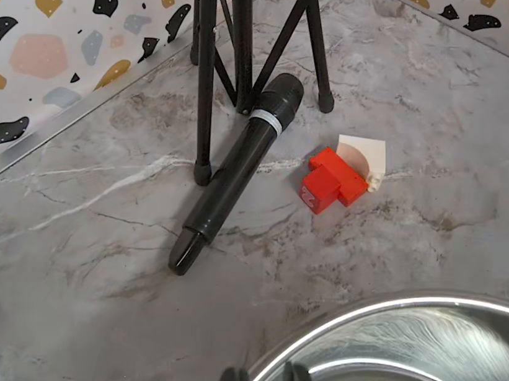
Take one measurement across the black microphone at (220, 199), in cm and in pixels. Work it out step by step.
Actual span ≈ 22.6 cm
Edge pixels: (177, 273), (294, 76)
Span in the image = √((294 − 177)² + (273 − 76)²) = 229 px
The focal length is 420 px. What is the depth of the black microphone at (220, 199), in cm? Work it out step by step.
Distance from the camera = focal length × actual span ÷ span in the image = 420 × 22.6 ÷ 229 = 41.4 cm
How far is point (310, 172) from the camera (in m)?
0.41
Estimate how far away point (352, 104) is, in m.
0.49
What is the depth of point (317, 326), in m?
0.20
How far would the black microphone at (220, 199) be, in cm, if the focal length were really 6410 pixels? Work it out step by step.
Distance from the camera = focal length × actual span ÷ span in the image = 6410 × 22.6 ÷ 229 = 632.6 cm
